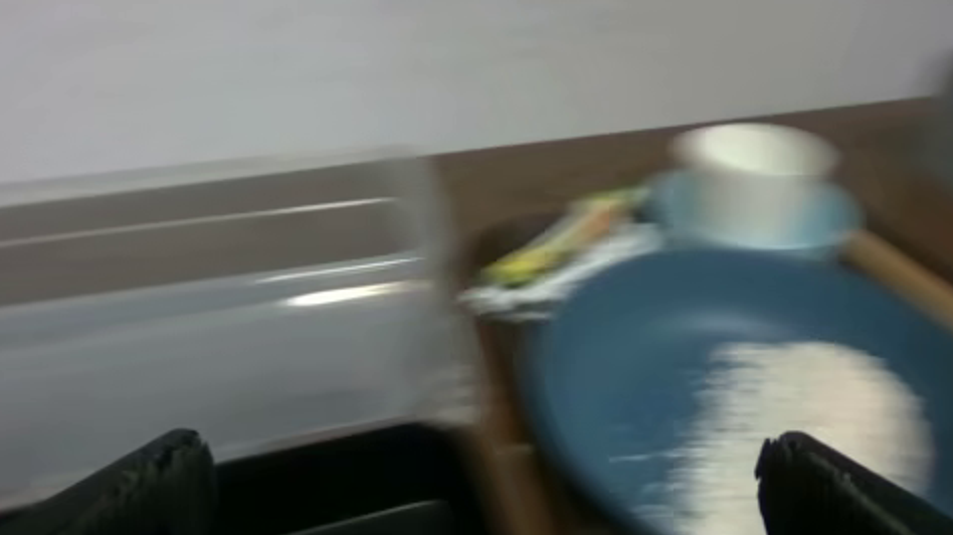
* **sideways alignment to the blue dish located at (x=678, y=300):** right by 10.9 cm
* **fingertips to the blue dish located at (x=678, y=300) along approach axis:** 24.5 cm
